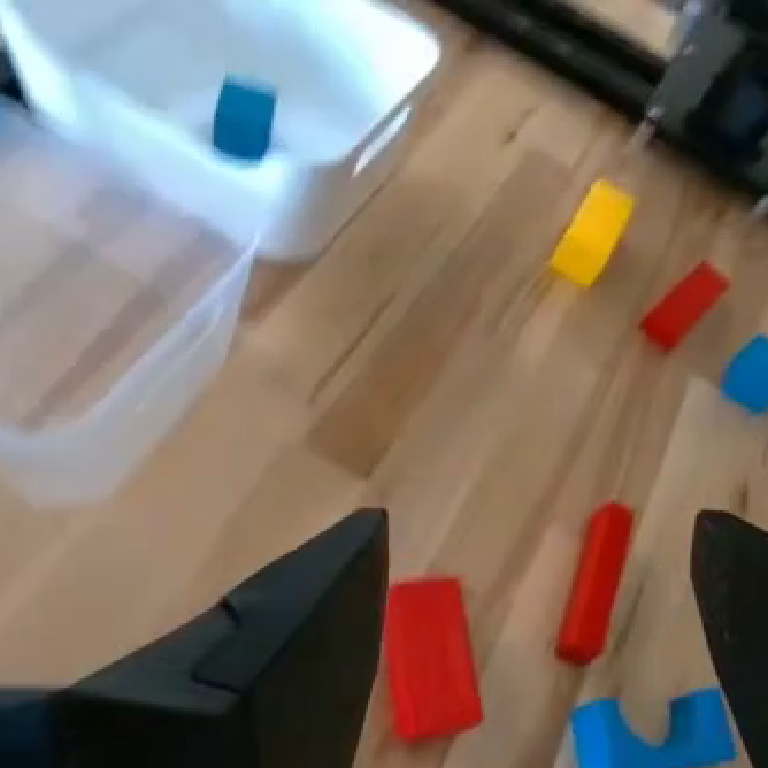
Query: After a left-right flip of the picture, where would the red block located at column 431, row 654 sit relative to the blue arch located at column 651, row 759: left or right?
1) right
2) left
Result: 1
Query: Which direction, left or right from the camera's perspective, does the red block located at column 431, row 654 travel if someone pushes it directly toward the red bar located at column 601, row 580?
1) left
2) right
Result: 2
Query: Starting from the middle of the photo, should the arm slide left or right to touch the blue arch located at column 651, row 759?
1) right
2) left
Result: 1
